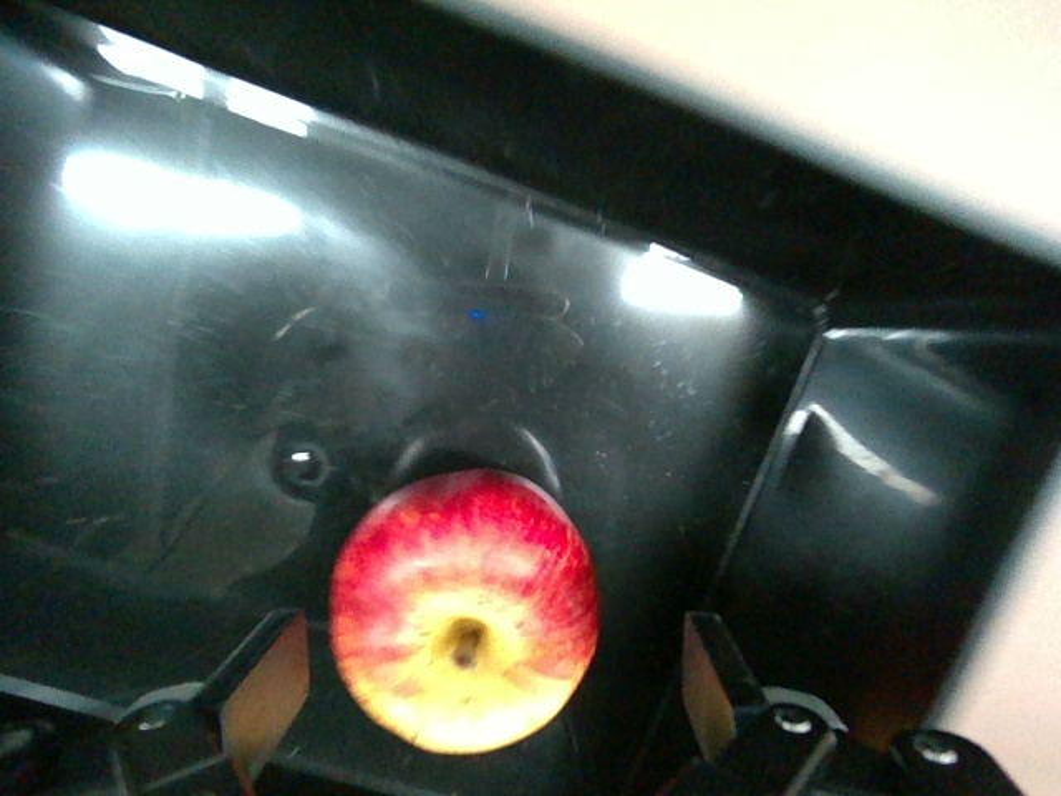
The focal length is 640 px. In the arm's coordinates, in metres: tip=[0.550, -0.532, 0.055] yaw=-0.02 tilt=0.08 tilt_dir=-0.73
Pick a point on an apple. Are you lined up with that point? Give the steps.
Apple: at (466, 611)
Spot straight below the gripper: (495, 648)
Gap right in the picture ~ -0.006 m
Gap up in the picture ~ 0.014 m
Picture right, in the arm's axes = (cos(yaw), sin(yaw)) = (cos(-0.02), sin(-0.02)) = (1.000, -0.020)
Picture up, in the arm's axes = (-sin(yaw), cos(yaw)) = (0.020, 1.000)
Move = gap right * picture right + gap up * picture up = -0.006 * (1.000, -0.020) + 0.014 * (0.020, 1.000) = (-0.006, 0.014) m
New position = tip + move = (0.550, -0.532) + (-0.006, 0.014) = (0.544, -0.518) m
Distance to move = sqrt((-0.006)**2 + 0.014**2) = 0.015 m
Lined up (within 0.02 m)? 0.015 < 0.02, so yes
